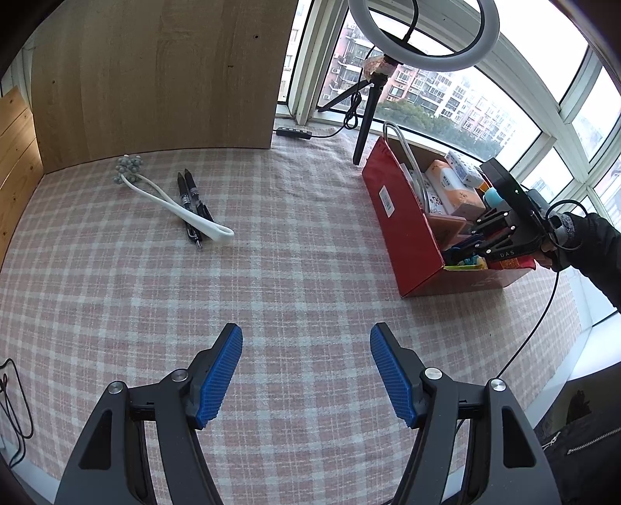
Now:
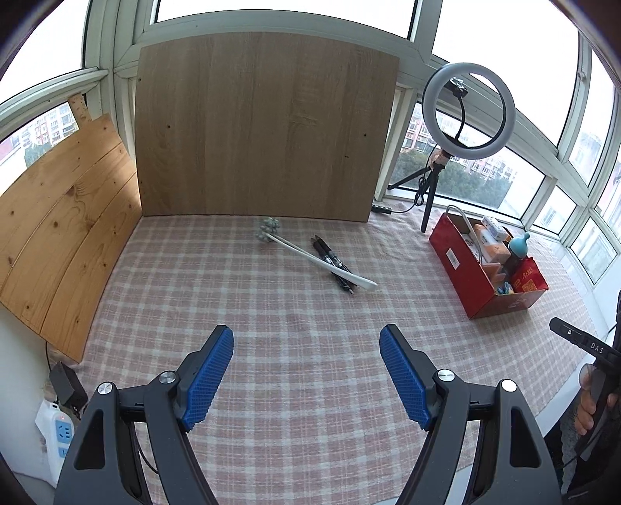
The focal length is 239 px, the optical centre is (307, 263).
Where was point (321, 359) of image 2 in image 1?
[137, 338]
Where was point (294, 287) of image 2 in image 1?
[133, 238]
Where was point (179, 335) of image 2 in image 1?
[36, 299]
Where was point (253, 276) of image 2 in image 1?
[101, 228]
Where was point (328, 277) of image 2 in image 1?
[177, 224]
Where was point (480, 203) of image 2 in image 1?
[454, 144]
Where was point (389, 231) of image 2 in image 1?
[298, 160]
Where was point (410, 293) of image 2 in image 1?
[299, 247]
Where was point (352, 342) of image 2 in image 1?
[181, 319]
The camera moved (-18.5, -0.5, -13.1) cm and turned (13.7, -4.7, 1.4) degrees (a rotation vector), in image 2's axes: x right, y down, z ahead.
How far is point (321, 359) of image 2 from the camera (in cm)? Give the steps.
Match in image 1: (137, 338)
Lens distortion: too large to triangulate
Estimated depth ≈ 32.0 cm
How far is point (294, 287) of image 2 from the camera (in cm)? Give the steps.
Match in image 1: (133, 238)
Lens distortion: too large to triangulate
Estimated depth ≈ 40.3 cm
